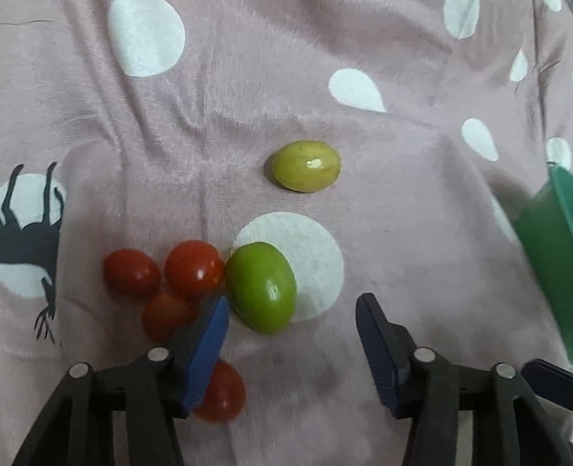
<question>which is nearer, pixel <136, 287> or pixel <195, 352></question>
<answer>pixel <195, 352></answer>
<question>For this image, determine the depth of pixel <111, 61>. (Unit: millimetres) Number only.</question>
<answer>135</answer>
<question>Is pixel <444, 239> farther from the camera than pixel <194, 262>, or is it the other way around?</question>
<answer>pixel <444, 239></answer>
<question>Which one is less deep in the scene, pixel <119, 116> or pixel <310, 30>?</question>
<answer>pixel <119, 116></answer>
